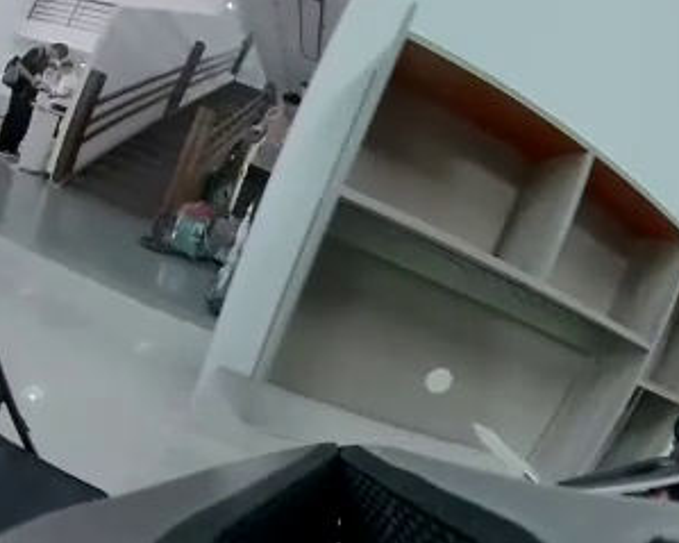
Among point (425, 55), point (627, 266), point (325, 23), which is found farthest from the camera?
point (325, 23)

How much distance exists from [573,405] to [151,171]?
4.515 metres

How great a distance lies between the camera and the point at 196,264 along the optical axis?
8.866ft

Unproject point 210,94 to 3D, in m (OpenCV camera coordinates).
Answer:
(-1.934, -2.672, 4.668)

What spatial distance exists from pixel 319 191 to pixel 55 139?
419.7 centimetres

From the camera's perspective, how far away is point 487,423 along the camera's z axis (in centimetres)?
62.9

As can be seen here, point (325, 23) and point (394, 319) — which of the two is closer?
point (394, 319)

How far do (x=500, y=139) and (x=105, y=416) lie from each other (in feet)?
5.295

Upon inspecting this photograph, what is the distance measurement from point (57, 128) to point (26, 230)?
218.0 centimetres

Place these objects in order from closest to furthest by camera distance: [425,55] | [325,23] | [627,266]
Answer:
[425,55] < [627,266] < [325,23]

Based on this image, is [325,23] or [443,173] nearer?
[443,173]

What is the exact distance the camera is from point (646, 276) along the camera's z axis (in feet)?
1.781

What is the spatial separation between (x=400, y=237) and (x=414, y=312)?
13.3 centimetres

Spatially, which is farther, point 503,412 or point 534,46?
point 503,412

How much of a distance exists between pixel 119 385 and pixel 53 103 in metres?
3.739

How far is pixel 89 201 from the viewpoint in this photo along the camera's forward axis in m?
3.012

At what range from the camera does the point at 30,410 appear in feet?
3.273

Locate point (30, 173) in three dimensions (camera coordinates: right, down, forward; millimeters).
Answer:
(-3408, -1110, 2973)

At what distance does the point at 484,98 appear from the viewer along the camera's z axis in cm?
43.3

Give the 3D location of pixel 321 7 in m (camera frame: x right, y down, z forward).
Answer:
(-0.152, -2.226, 2.497)

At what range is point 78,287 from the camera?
1.580m

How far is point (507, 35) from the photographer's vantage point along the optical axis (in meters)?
0.498

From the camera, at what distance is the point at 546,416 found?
63.8 cm
